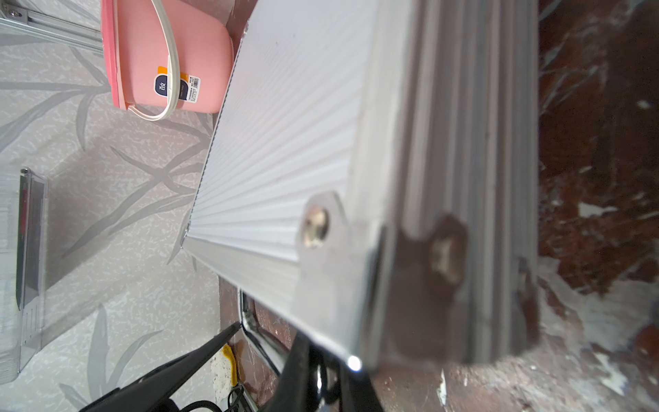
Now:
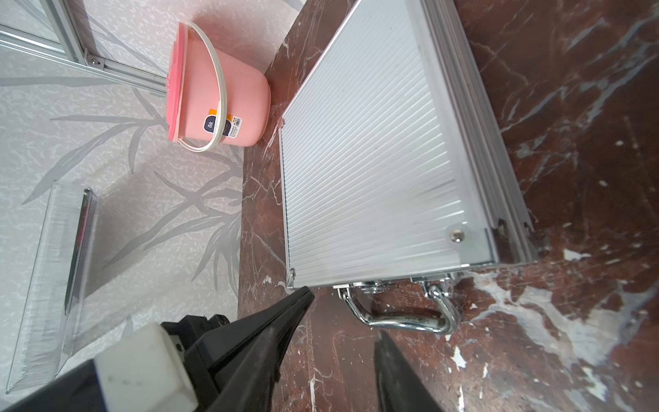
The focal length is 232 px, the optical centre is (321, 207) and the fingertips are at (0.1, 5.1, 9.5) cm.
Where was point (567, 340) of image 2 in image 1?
[577, 319]
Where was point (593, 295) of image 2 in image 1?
[617, 262]
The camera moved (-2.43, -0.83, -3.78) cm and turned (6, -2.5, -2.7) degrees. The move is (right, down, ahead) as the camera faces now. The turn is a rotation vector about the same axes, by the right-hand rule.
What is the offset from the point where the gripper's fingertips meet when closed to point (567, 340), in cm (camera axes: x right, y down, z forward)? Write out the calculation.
In image 1: (577, 319)
Lens distortion: small
Corrected for the turn = (577, 319) rotated by (-6, 2.5, 2.7) degrees = (612, 372)
Parallax in x = 612 − 567 = 45 px
Pixels from centre = 612 − 321 = 291 px
Depth = (focal length × move right − pixels from centre × move ahead) ÷ parallax = (232 × (-2.43) − 291 × (-3.78)) ÷ 45 = (-563.76 − (-1099.98)) ÷ 45 = 536.22 ÷ 45 = 11.9 cm
Right of the camera ≈ 12.7 cm
Down from the camera ≈ 6.4 cm
From the fingertips = (right, down, depth) − fingertips = (12.7, 6.4, 11.9) − (0.1, 5.1, 9.5) = (12.6, 1.3, 2.4) cm
Would the fingertips close on that exact spot? no
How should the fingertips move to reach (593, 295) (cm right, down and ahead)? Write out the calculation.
In image 1: (617, 262)
Lens distortion: small
Corrected for the turn = (617, 262) rotated by (-6, 2.5, 2.7) degrees = (653, 308)
Parallax in x = 653 − 593 = 60 px
Pixels from centre = 653 − 321 = 332 px
Depth = (focal length × move right − pixels from centre × move ahead) ÷ parallax = (232 × (-2.43) − 332 × (-3.78)) ÷ 60 = (-563.76 − (-1254.96)) ÷ 60 = 691.2 ÷ 60 = 11.5 cm
Right of the camera ≈ 13.5 cm
Down from the camera ≈ 4.1 cm
From the fingertips = (right, down, depth) − fingertips = (13.5, 4.1, 11.5) − (0.1, 5.1, 9.5) = (13.4, -1.0, 2.0) cm
Would the fingertips close on that exact spot? no
